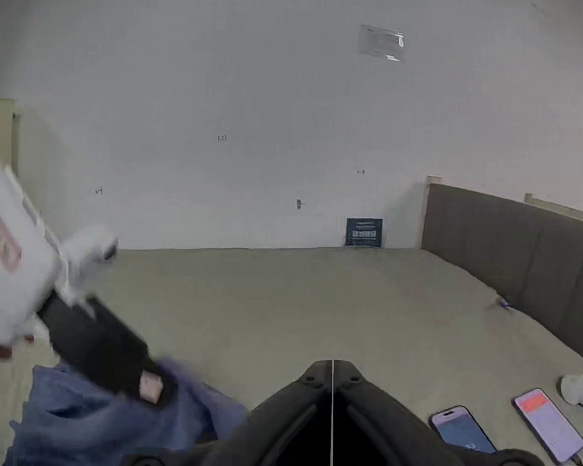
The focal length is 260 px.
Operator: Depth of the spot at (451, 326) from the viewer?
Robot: 506 millimetres.
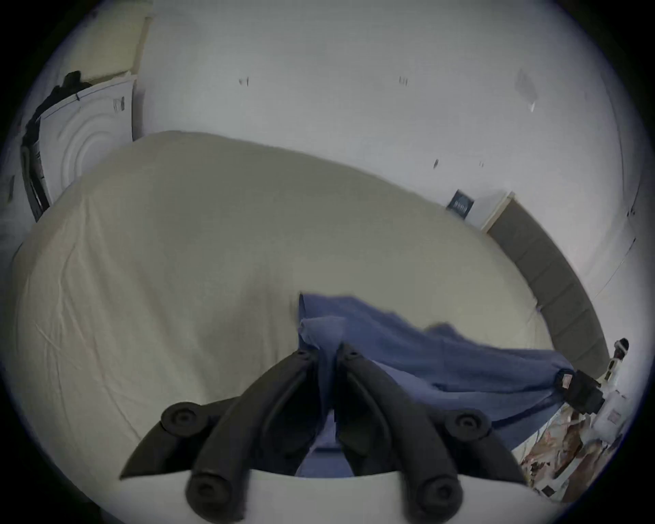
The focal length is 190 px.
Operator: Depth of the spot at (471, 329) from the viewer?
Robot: 319 millimetres.
